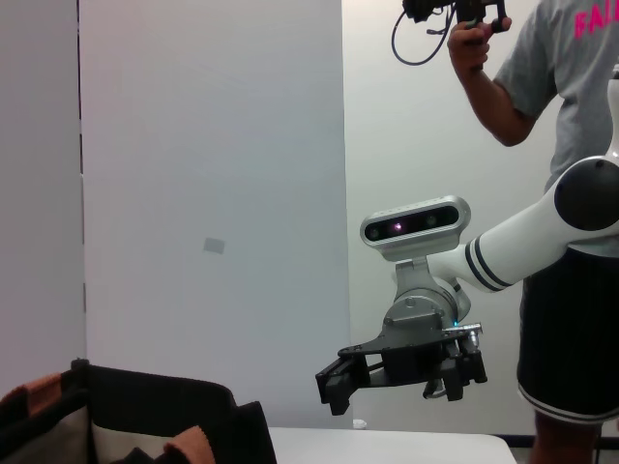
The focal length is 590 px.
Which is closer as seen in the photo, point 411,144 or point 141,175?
point 141,175

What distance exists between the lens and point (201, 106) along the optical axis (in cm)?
79.8

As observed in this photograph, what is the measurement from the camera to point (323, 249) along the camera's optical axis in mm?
797

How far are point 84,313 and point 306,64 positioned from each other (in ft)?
1.492

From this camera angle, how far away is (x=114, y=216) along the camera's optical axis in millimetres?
817

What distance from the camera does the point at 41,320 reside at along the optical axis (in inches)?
28.33

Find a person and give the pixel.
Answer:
[570, 145]

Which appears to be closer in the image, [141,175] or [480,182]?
[141,175]

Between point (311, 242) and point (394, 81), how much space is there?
4.029ft

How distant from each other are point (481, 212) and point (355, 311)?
52.2cm

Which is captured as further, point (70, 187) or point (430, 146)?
point (430, 146)

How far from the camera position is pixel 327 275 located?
798mm

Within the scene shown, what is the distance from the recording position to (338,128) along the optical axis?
2.580 feet

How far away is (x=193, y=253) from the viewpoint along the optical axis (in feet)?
2.670

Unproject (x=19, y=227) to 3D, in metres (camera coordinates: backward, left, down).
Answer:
(-0.681, 0.324, -0.008)

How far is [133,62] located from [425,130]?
1254 millimetres

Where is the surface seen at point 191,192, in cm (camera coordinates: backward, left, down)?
(-80.8, 15.2, -5.7)

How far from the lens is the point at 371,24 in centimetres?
188.0
